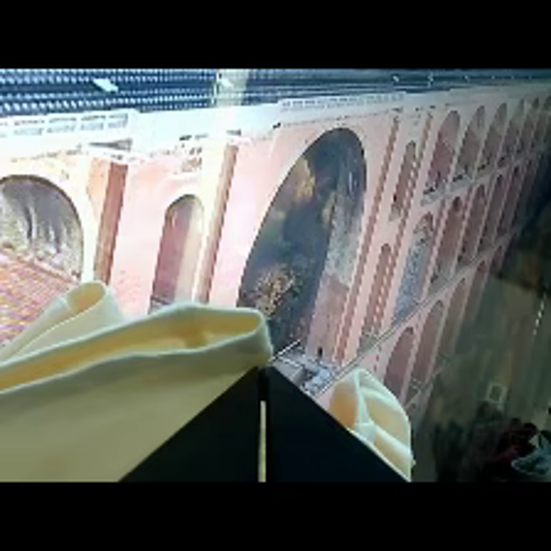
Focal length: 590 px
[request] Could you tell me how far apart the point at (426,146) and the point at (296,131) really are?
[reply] approximately 19.1 centimeters
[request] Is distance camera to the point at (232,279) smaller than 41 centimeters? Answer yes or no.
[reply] yes
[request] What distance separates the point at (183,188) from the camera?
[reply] approximately 26.1 centimeters
